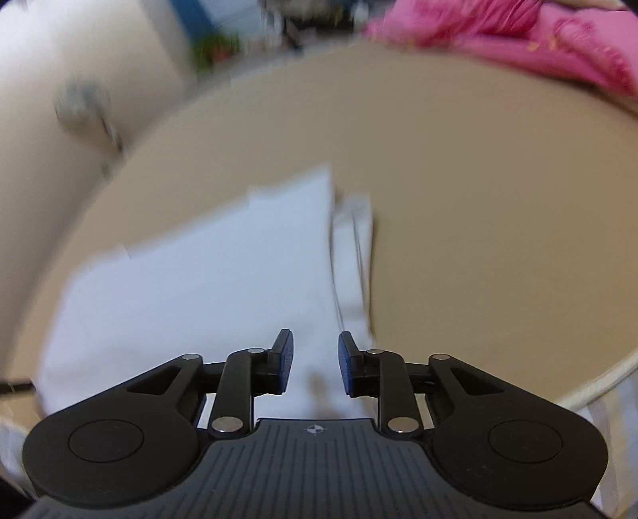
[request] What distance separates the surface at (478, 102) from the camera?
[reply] about 16.0 in
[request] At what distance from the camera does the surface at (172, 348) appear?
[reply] about 9.7 in
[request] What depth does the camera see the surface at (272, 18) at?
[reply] about 60.1 in
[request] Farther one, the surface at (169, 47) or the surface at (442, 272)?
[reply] the surface at (169, 47)
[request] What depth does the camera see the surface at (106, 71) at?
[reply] about 55.8 in
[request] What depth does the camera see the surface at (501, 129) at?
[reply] about 13.2 in
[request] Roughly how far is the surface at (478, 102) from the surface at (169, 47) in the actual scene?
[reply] about 87.6 in
